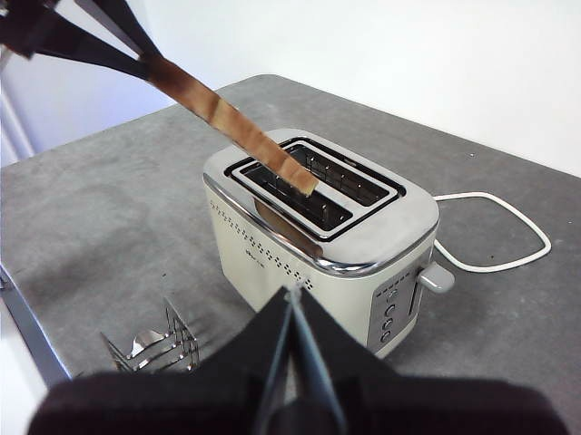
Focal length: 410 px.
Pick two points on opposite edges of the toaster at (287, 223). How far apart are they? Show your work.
Physical size: about 25.9 cm
Opposite edges: (204, 186), (440, 292)
Apparent size = sqrt((440 - 204)^2 + (292 - 186)^2) = 259 px
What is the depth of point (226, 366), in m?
0.081
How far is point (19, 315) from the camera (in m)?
0.521
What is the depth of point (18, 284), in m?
0.561
